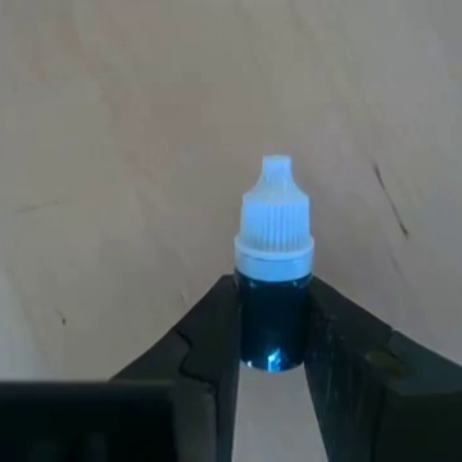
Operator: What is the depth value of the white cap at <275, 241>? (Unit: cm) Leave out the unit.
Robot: 8.9
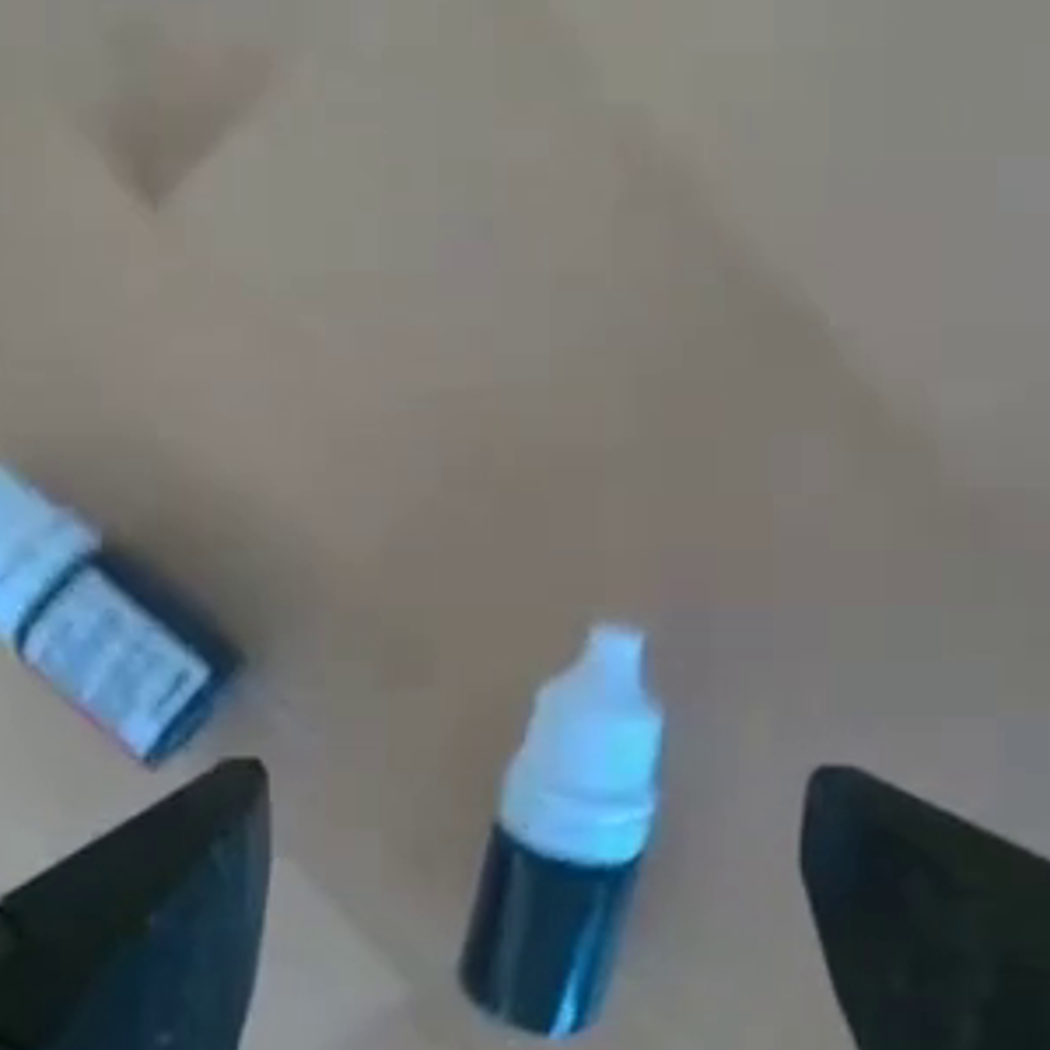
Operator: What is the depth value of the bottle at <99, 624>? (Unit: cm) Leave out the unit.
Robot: 13.3
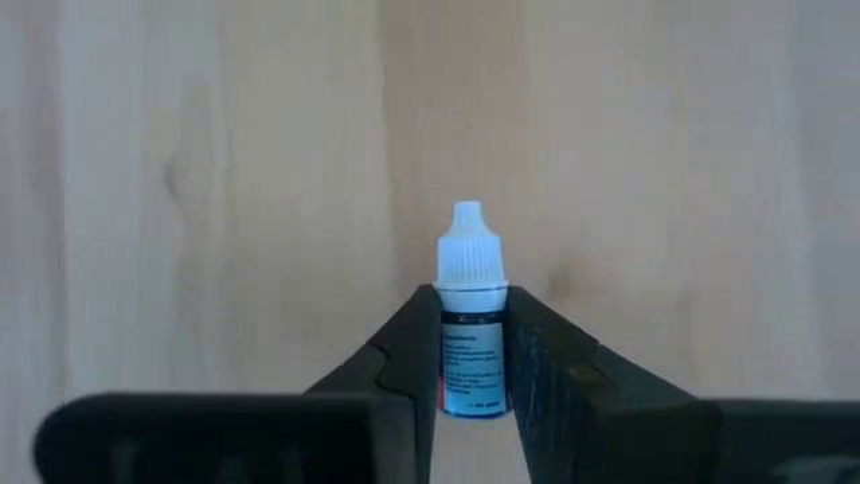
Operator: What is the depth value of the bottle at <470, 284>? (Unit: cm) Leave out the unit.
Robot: 9.5
